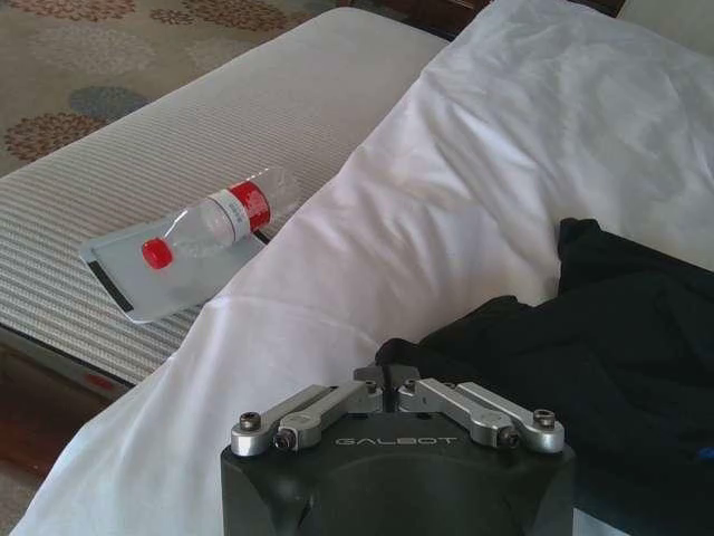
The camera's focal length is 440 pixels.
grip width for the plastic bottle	5.9 cm
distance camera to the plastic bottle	50.0 cm
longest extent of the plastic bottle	21.1 cm
